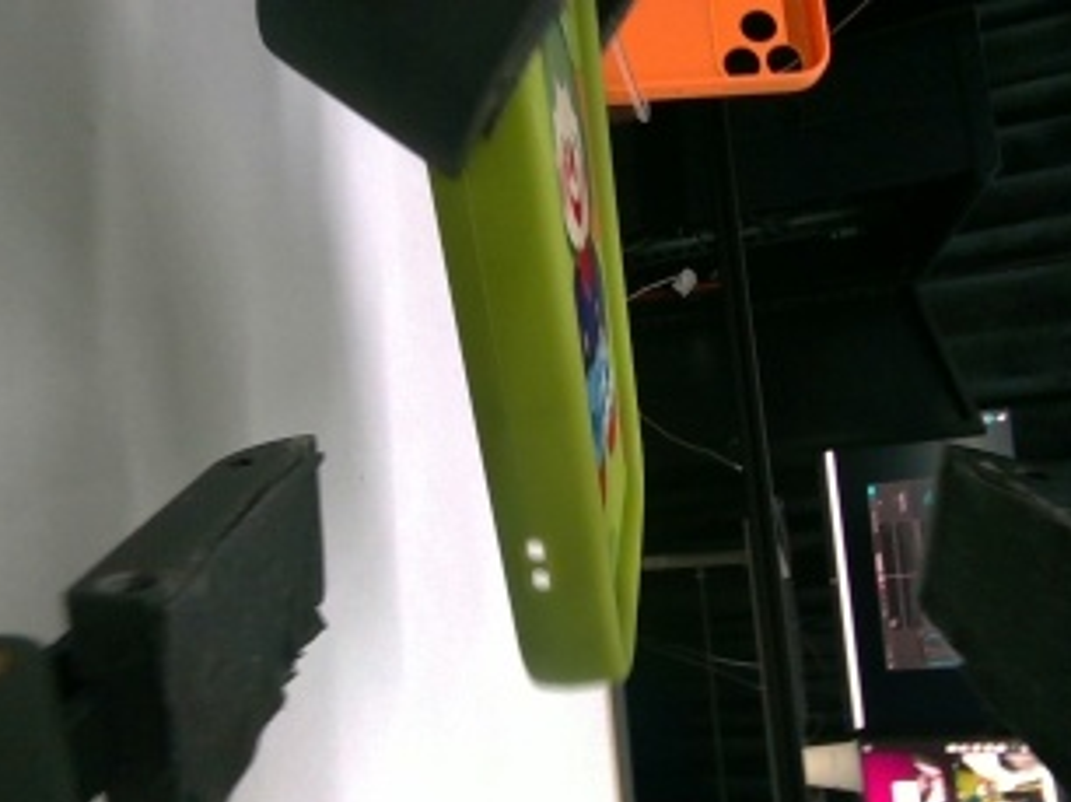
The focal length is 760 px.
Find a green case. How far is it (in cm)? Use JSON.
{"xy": [526, 211], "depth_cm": 7.6}
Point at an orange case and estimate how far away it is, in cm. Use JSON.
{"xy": [708, 47], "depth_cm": 32.9}
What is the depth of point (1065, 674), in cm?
6.8
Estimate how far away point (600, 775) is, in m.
0.399
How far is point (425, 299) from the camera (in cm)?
26.9
